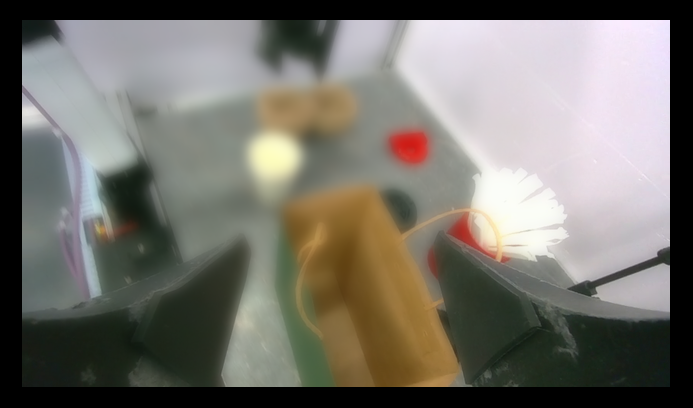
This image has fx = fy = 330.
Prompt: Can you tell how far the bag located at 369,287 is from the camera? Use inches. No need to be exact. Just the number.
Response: 18

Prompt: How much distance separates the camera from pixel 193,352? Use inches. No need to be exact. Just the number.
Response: 4

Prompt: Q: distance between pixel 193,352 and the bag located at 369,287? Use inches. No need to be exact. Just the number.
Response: 15

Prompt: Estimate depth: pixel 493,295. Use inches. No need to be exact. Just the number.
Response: 4

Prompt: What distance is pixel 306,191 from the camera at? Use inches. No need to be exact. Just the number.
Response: 27

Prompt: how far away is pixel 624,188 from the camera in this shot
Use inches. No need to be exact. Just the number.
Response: 24

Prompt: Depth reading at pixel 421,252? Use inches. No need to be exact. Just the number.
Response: 26

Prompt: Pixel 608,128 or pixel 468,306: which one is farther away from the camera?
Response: pixel 608,128

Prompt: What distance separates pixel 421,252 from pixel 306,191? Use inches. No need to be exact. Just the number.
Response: 10

